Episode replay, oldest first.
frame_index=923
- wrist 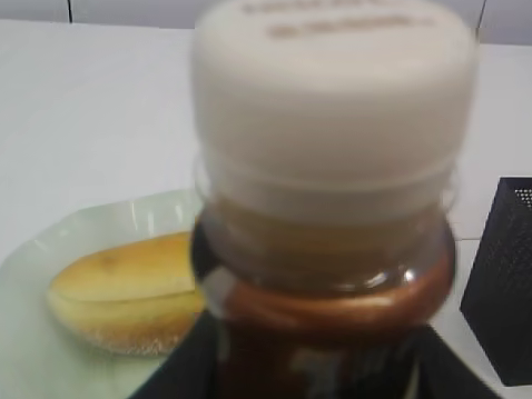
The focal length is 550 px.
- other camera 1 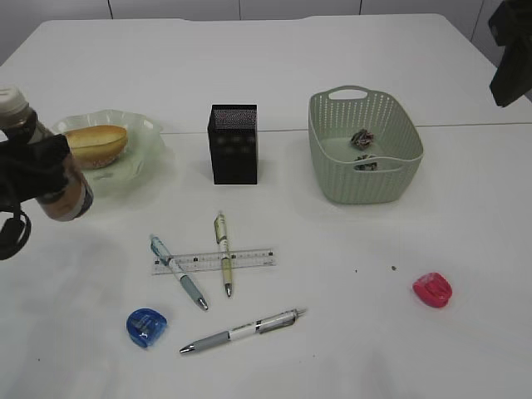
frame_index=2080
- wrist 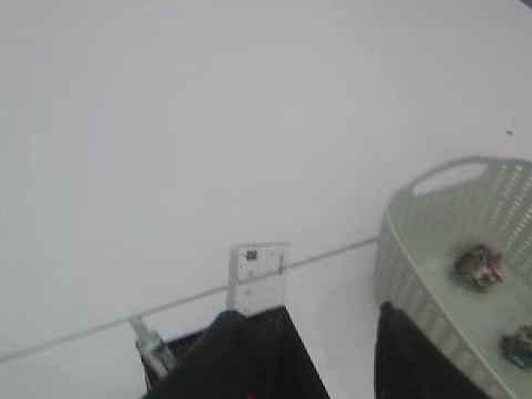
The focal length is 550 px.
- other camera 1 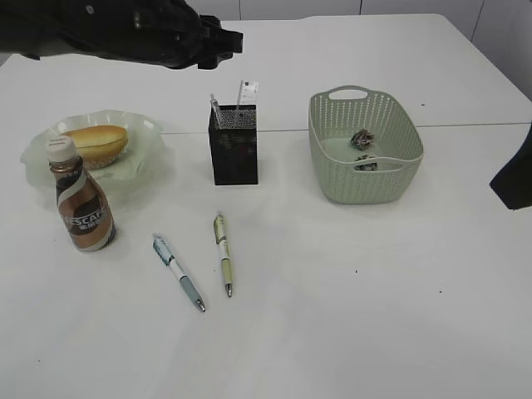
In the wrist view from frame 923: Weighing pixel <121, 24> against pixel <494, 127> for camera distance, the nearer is pixel <494, 127>.
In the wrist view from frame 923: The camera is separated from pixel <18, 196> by 488 mm.
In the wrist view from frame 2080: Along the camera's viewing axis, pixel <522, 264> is 427 mm out.
